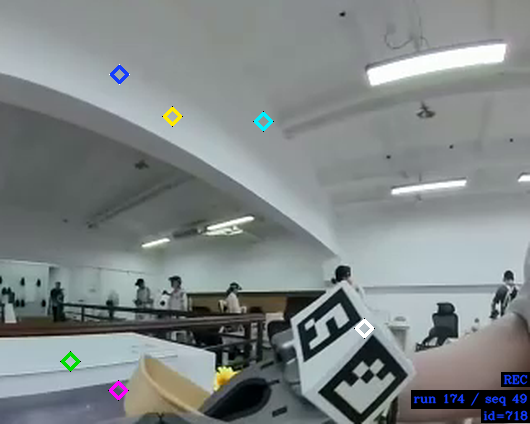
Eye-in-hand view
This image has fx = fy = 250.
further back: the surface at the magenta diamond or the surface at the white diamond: The surface at the magenta diamond
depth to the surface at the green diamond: 23.5cm
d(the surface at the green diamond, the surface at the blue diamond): 160.8cm
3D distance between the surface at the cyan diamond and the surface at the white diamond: 322.1cm
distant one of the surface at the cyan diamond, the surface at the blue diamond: The surface at the cyan diamond
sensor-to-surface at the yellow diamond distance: 162.3cm
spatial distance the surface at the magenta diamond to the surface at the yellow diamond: 167.0cm
